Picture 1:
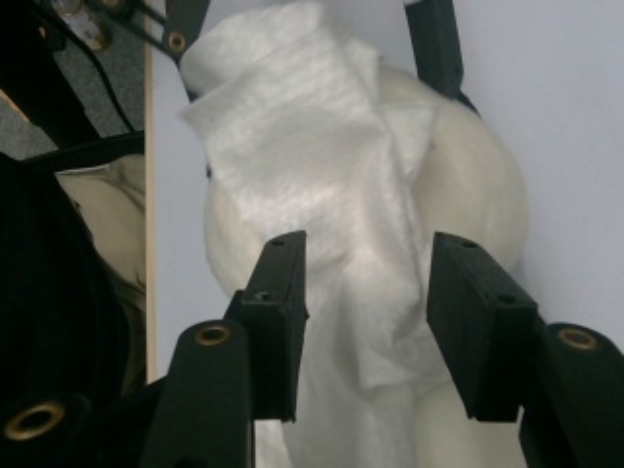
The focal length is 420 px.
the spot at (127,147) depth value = 48.7 centimeters.
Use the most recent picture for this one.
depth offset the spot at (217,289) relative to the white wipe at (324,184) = 13.7 centimeters.
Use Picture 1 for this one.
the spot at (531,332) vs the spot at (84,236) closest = The spot at (531,332).
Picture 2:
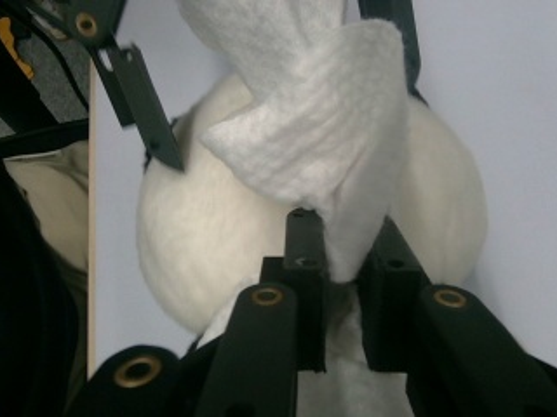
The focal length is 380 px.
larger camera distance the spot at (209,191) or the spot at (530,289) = The spot at (530,289).
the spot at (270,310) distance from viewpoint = 6.6 centimeters.
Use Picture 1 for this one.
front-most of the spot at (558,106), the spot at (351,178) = The spot at (351,178).
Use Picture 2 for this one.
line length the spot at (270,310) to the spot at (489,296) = 18.9 centimeters.
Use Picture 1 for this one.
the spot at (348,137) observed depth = 11.7 centimeters.
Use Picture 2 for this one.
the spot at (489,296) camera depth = 20.7 centimeters.
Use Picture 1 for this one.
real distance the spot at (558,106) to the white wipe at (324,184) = 22.5 centimeters.
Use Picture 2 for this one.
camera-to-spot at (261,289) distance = 7.2 centimeters.
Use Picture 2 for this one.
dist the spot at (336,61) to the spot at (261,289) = 4.8 centimeters.
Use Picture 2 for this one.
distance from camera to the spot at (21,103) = 48.2 centimeters.
